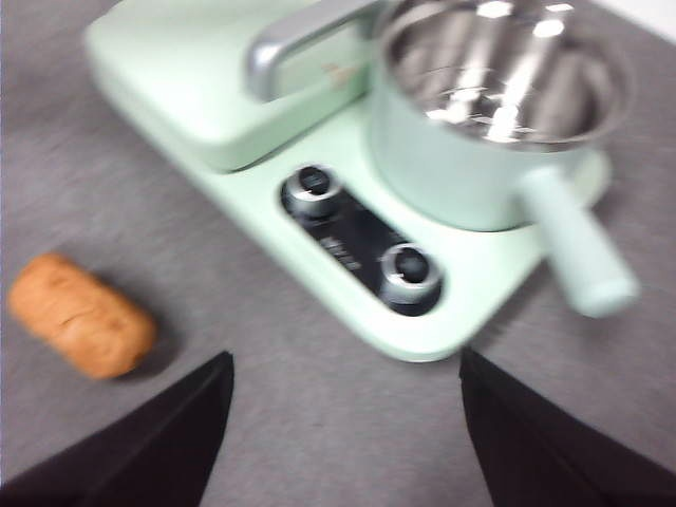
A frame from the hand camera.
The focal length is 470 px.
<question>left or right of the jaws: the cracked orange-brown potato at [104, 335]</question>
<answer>It's left for the cracked orange-brown potato at [104, 335].</answer>
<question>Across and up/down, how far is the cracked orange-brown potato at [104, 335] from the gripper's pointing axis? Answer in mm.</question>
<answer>The gripper should go 142 mm left and 74 mm down.</answer>
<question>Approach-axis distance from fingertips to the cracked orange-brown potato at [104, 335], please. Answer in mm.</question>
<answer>Roughly 139 mm.</answer>
